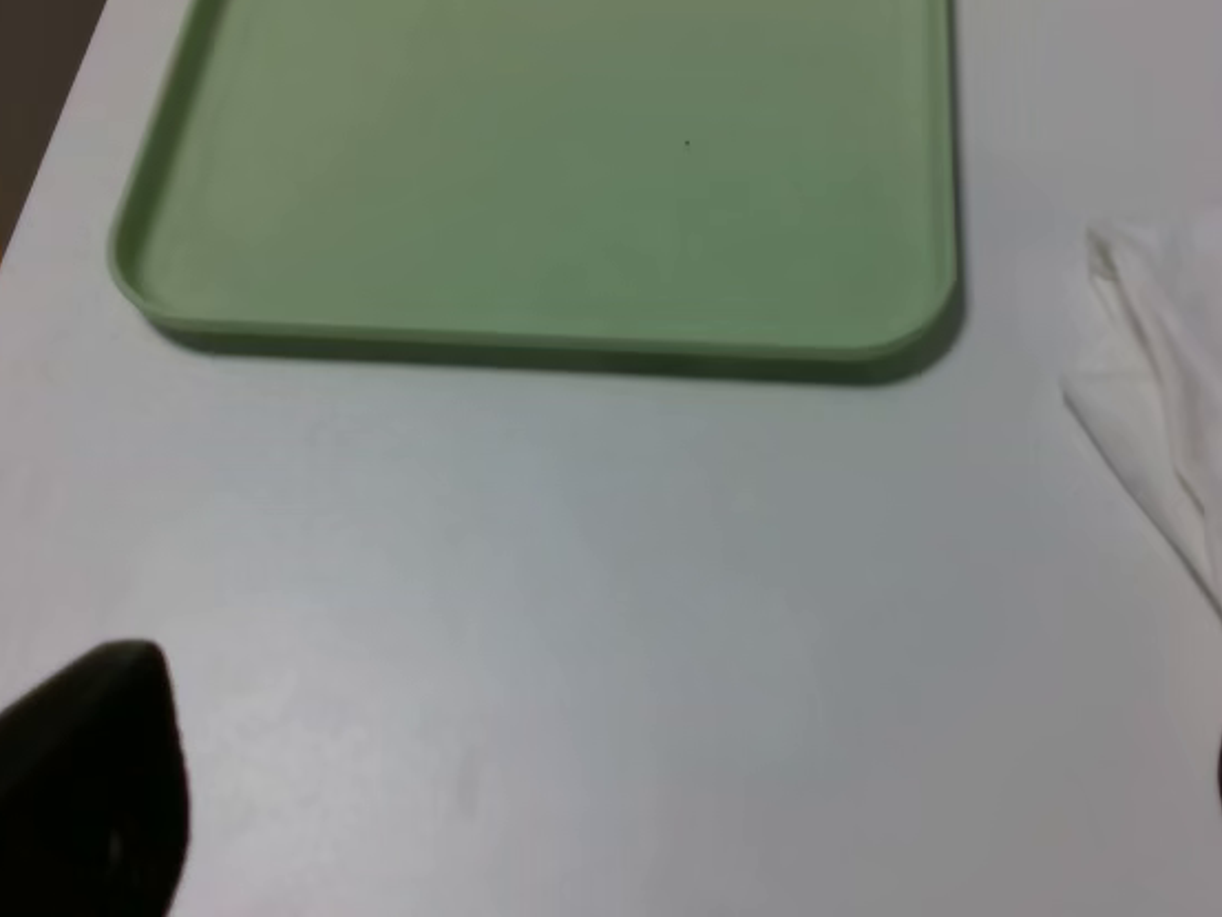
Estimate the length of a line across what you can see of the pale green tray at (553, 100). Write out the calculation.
Real size ≈ 25.8 cm
Opposite edges: (155, 119), (955, 119)
Apparent size = 955 - 155 = 800 px
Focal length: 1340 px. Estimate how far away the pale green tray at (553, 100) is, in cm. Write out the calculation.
Distance = focal length × real size / apparent size = 1340 × 25.8 / 800 = 43.2 cm
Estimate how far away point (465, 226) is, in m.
0.42
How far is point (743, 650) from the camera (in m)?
0.33
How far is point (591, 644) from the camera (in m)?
0.33
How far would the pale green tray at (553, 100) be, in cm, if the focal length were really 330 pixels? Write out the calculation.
Distance = focal length × real size / apparent size = 330 × 25.8 / 800 = 10.6 cm
